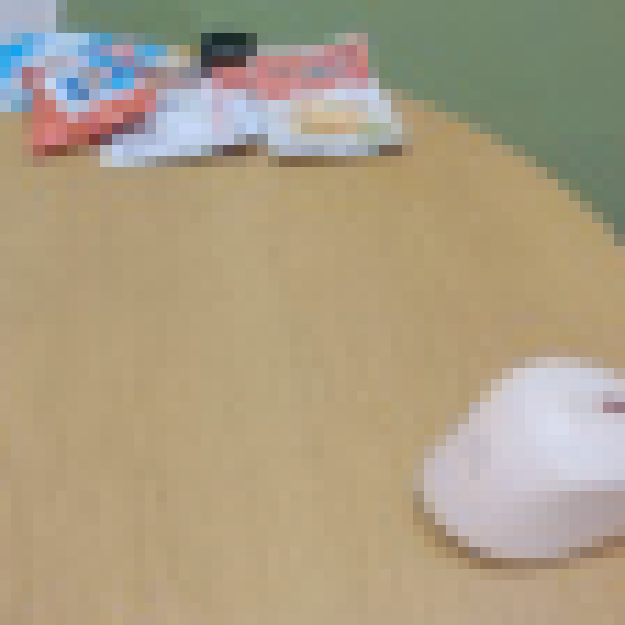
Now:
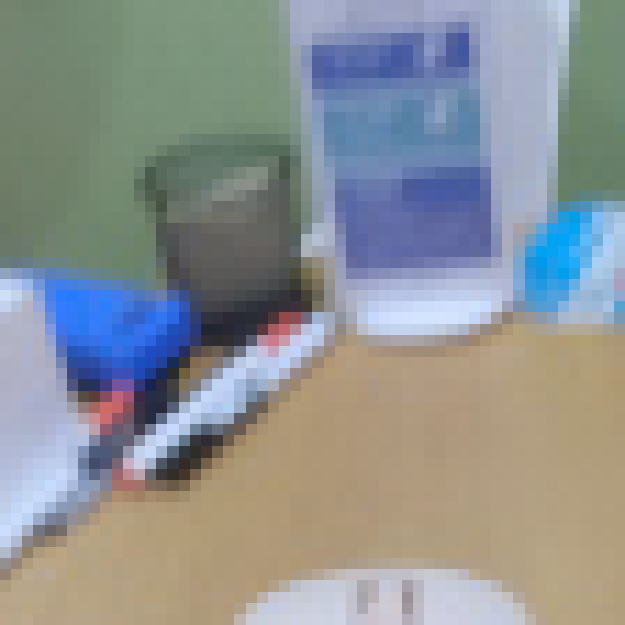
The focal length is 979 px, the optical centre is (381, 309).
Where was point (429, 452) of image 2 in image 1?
out of view
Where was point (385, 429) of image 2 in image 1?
out of view
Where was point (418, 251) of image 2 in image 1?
out of view
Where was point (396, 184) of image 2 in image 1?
out of view
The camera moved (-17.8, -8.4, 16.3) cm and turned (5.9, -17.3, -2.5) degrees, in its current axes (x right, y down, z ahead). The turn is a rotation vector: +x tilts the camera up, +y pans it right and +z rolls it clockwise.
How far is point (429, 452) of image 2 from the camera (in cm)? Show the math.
Match in image 1: out of view, so can't triangulate
Depth by eye ≈ 45.5 cm
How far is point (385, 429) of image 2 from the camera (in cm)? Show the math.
Match in image 1: out of view, so can't triangulate
Depth by eye ≈ 47.5 cm
